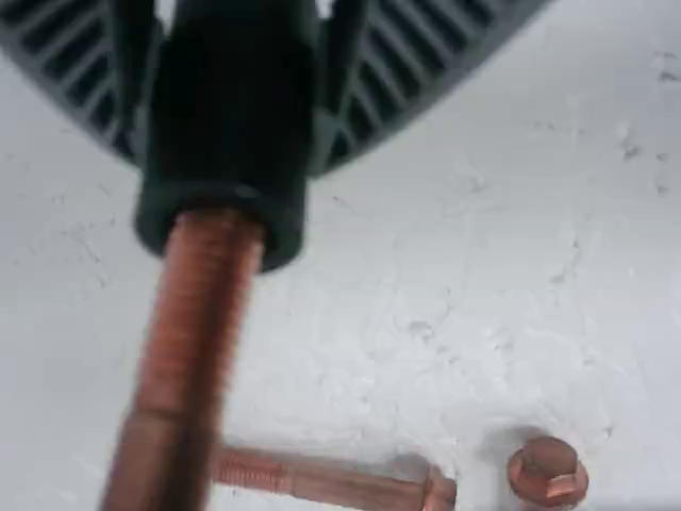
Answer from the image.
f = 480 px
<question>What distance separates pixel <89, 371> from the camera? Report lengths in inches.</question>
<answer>8.8 inches</answer>
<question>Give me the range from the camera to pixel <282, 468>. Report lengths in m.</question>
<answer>0.192 meters</answer>
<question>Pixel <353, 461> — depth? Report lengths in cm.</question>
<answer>19.3 centimeters</answer>
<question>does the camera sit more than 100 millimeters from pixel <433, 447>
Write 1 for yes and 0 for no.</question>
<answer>1</answer>
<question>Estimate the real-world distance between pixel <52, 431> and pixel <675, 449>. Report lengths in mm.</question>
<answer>255 millimeters</answer>
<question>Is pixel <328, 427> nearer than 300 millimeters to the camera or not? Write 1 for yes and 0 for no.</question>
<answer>1</answer>
